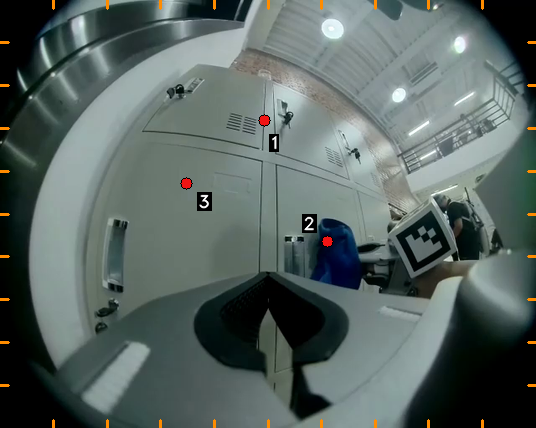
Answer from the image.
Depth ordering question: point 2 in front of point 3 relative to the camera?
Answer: No
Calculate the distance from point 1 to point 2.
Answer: 0.32 metres
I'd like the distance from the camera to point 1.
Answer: 0.29 metres
